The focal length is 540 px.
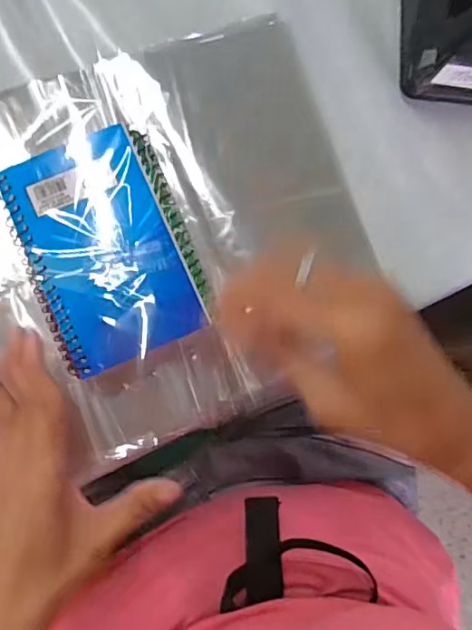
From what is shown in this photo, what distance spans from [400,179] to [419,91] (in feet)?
0.203

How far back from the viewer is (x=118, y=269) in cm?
31.4

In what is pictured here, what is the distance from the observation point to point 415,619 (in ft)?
0.860

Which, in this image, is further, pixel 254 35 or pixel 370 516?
pixel 370 516

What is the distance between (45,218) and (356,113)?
0.789 feet

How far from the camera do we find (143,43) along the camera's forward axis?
1.248 feet

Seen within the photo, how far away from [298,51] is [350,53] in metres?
0.040

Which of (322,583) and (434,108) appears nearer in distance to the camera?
(322,583)

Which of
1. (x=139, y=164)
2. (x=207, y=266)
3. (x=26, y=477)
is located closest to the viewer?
(x=26, y=477)

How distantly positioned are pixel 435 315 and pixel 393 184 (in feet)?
1.163

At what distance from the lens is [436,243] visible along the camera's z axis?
41.2 cm

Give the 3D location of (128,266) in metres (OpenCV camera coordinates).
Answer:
(-0.064, -0.029, 0.316)

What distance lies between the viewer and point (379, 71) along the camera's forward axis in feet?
1.342

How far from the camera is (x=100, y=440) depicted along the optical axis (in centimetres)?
36.0

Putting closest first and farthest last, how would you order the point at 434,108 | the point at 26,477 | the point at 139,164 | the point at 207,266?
the point at 26,477 < the point at 139,164 < the point at 207,266 < the point at 434,108

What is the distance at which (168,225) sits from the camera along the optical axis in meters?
0.319

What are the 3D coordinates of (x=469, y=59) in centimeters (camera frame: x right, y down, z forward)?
(15.3, -16.9, 36.3)

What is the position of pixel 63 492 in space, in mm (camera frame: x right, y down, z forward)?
(-91, 93, 278)

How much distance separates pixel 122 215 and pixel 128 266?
31 millimetres

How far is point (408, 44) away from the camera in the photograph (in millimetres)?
401

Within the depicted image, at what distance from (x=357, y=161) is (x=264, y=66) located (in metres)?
0.096

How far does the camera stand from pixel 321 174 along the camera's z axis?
38.3 centimetres

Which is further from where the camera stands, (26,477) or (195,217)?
(195,217)
